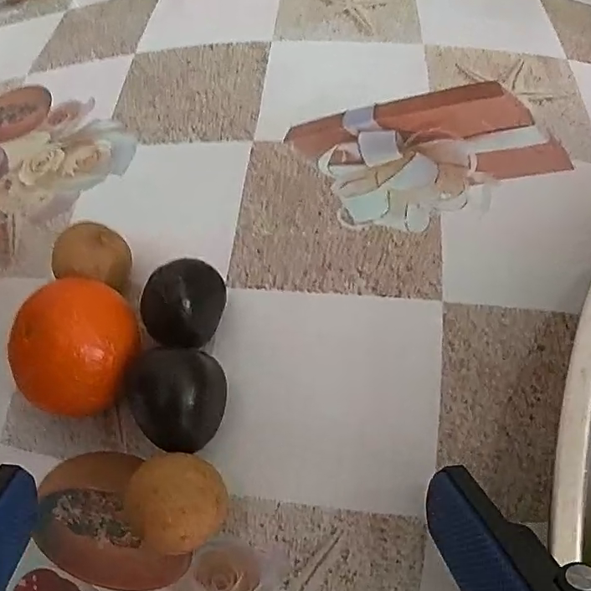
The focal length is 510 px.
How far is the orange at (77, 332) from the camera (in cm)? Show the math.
True size ≈ 3.9 cm
Edges: (42, 409), (100, 282)
Size in pixels = sqrt((100 - 42)^2 + (409 - 282)^2) = 140 px
Distance = focal length * true size / size in pixels = 510 * 3.9 / 140 = 14.2 cm
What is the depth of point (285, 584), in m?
0.12
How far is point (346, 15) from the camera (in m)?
0.20
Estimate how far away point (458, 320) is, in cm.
14.0
